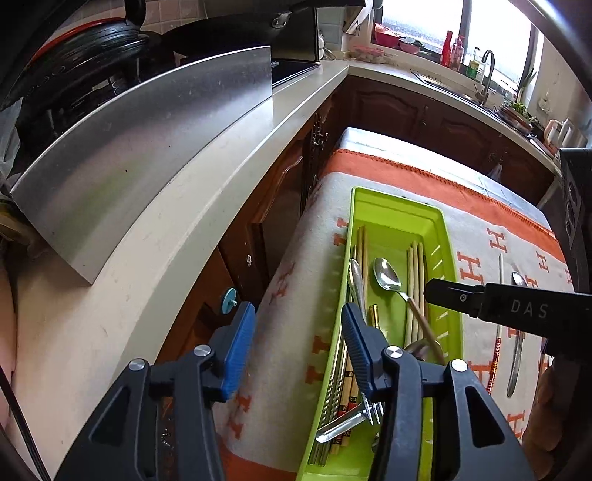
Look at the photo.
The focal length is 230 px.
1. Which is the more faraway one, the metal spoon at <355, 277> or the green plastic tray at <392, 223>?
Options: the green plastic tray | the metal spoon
the green plastic tray
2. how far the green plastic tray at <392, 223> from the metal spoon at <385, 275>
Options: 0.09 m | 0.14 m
0.09 m
